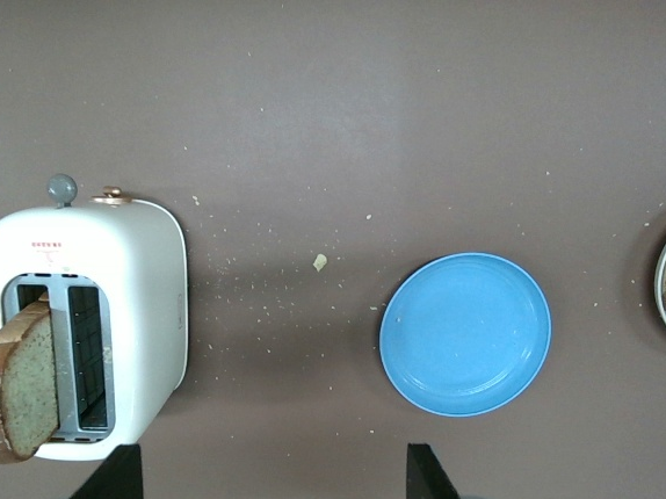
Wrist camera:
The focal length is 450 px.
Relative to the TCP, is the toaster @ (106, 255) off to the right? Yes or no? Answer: No
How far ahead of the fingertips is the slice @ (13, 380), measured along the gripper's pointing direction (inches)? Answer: 6.1 inches in the pointing direction.
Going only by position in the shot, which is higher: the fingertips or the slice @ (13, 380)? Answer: The slice @ (13, 380) is higher in the shot.
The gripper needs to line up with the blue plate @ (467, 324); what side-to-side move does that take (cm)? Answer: Best guess: 20.3 centimeters right.
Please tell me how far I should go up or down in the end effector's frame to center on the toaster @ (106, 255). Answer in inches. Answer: It's 2.6 inches up.
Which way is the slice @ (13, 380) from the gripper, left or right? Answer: Easy: left.
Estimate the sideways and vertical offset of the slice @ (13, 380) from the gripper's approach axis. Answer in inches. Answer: You'd move 7.8 inches left and 0.8 inches down.
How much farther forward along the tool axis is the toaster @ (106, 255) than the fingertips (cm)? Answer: Close to 19.9 centimeters.
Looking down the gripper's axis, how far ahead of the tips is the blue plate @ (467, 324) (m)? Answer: About 0.368 meters, forward only.
